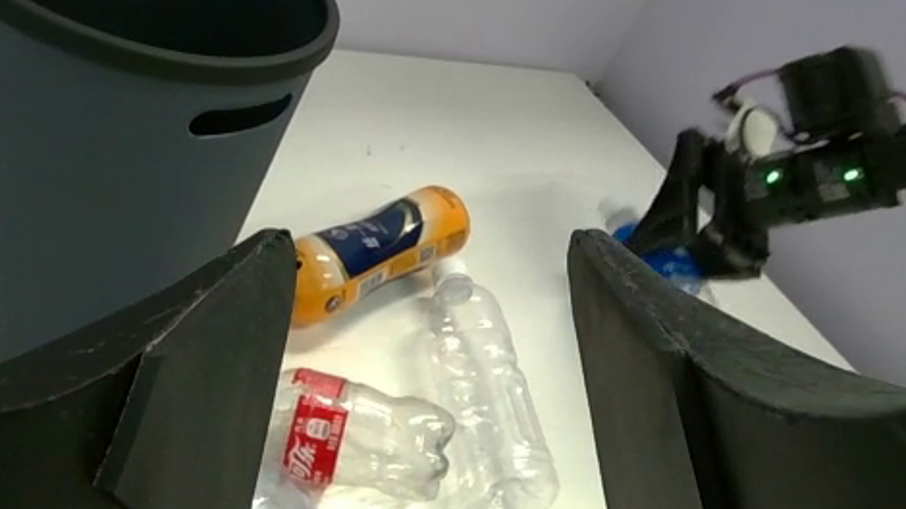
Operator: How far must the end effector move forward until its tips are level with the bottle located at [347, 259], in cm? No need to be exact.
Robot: 20cm
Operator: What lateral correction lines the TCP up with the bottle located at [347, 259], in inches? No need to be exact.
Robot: left by 3in
